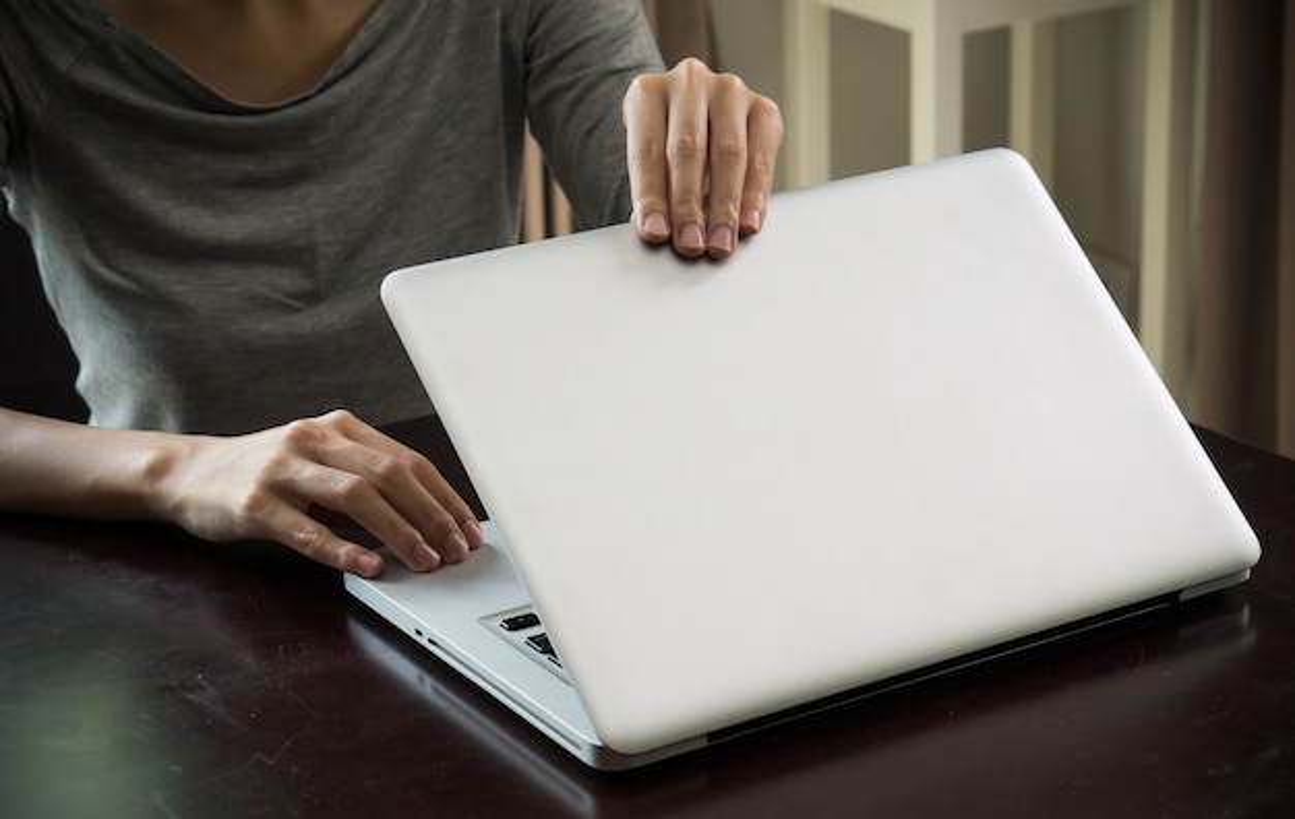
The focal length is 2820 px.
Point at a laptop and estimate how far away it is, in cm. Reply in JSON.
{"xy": [793, 460], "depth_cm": 121.7}
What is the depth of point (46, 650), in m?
1.28
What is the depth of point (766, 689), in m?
1.16
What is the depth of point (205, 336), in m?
1.76
